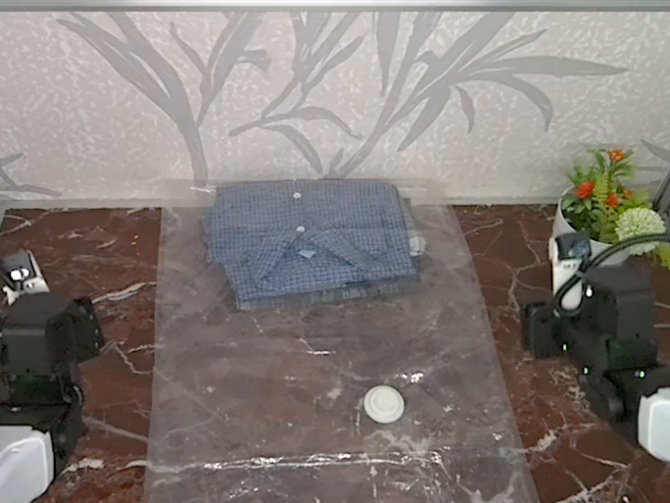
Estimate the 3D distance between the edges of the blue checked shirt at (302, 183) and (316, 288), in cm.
19.9
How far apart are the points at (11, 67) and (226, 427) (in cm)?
61.1
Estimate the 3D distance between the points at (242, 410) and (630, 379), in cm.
51.3
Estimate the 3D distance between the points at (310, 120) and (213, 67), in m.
0.178
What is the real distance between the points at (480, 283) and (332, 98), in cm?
36.3
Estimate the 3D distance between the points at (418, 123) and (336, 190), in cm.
17.1
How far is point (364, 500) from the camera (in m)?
0.902
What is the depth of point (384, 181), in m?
1.215
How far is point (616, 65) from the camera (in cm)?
107.2
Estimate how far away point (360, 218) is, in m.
1.156
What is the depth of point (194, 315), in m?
1.084
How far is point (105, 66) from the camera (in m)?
1.066
